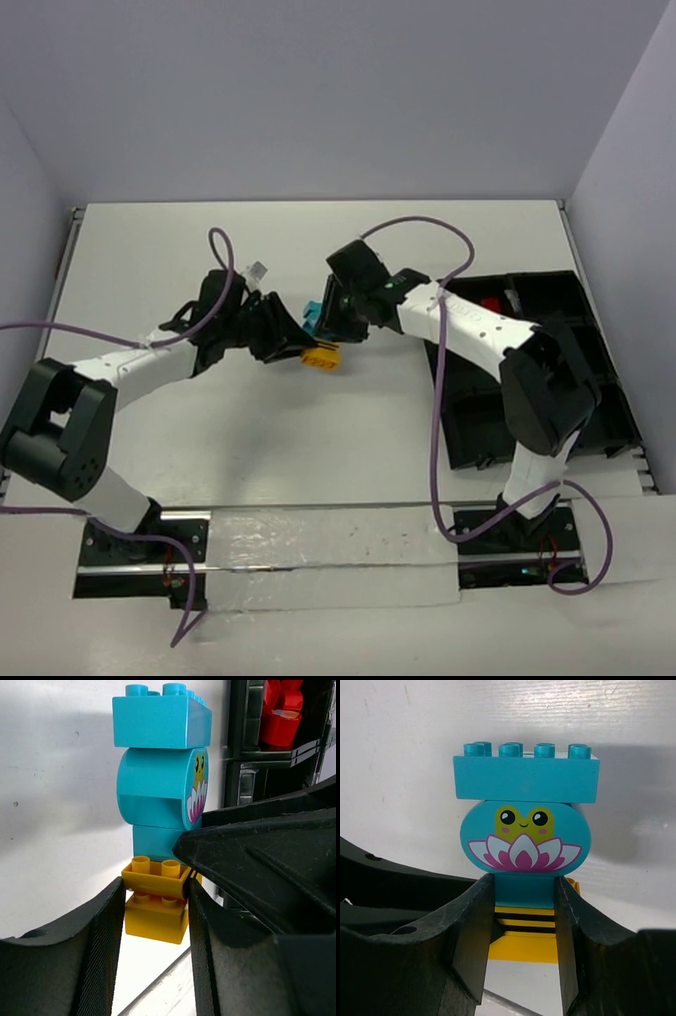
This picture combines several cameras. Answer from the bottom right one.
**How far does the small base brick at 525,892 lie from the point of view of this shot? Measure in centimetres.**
About 14.4cm.

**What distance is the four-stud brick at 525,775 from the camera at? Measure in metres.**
About 0.119m.

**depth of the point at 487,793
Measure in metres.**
About 0.125m.

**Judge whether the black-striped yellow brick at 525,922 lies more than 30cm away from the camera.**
No.

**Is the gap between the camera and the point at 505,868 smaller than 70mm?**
No.

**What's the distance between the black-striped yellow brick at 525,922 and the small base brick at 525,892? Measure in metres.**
About 0.019m.

